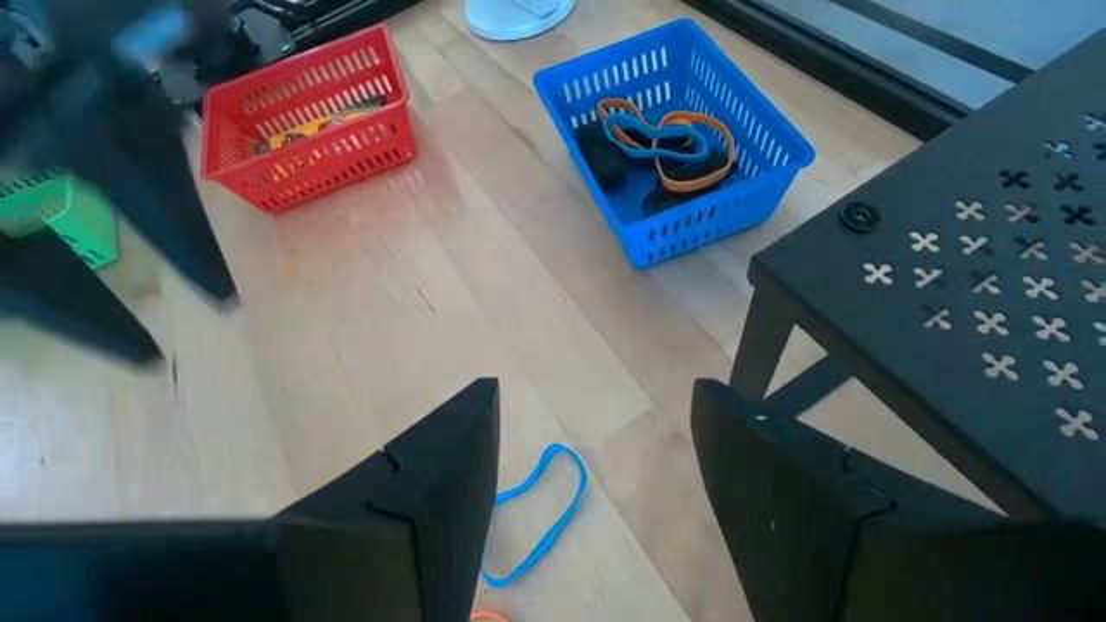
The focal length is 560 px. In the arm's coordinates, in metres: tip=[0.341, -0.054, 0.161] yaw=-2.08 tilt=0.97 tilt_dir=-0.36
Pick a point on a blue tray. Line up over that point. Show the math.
Blue tray: pixel (674, 139)
Going straight down, the gripper lands at: (656, 562)
Offset right in the picture ≈ 0.037 m
Offset up in the picture ≈ 0.239 m
Picture right, in the arm's axes = (cos(yaw), sin(yaw)) = (cos(-2.08), sin(-2.08)) = (-0.487, -0.873)
Picture up, in the arm's axes = (-sin(yaw), cos(yaw)) = (0.873, -0.487)
Move = offset right · picture right + offset up · picture up = 0.037 · (-0.487, -0.873) + 0.239 · (0.873, -0.487) = (0.191, -0.149) m
New position = tip + move = (0.341, -0.054) + (0.191, -0.149) = (0.532, -0.203) m
Distance to move = √(0.191² + (-0.149)²) = 0.242 m
Lined up already (within 0.02 m)? 0.242 ≥ 0.02, so no
